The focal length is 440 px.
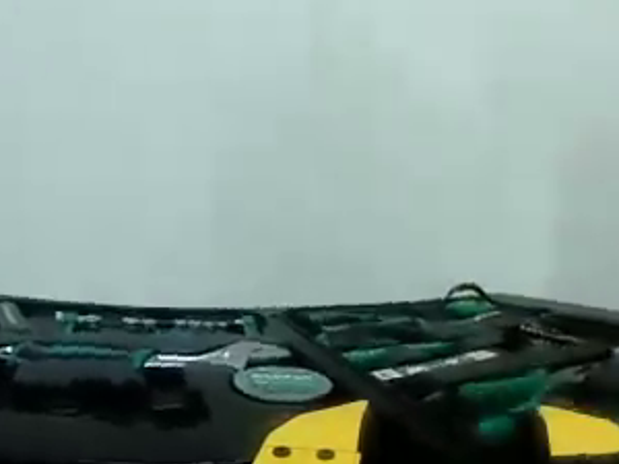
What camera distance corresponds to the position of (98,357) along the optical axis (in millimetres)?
245

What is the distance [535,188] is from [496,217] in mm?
124

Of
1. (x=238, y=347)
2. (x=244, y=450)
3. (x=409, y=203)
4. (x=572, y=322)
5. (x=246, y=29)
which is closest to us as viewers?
(x=244, y=450)

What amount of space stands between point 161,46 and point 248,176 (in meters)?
0.232

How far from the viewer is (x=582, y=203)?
33.10 inches

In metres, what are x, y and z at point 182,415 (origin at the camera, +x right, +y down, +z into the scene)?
(-0.063, 0.081, 0.182)

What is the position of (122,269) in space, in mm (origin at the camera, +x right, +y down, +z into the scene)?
(-266, 52, 571)

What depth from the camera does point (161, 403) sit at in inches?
7.62

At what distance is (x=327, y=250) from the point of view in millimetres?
672

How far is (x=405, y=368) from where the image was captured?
280mm

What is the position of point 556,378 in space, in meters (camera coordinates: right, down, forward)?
(0.151, 0.098, 0.236)

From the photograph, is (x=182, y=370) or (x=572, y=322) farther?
(x=572, y=322)

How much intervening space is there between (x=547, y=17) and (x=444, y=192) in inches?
20.15

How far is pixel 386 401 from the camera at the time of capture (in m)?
0.209

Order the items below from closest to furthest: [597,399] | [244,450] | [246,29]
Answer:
[244,450] < [597,399] < [246,29]

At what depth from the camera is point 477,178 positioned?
2.458 feet

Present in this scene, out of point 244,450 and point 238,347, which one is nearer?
point 244,450

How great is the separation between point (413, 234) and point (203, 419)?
587 mm

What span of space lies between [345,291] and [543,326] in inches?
13.84

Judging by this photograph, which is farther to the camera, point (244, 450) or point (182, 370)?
point (182, 370)

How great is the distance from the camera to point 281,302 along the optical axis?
0.652 meters

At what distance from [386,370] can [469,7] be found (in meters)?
0.737

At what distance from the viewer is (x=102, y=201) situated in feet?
1.822
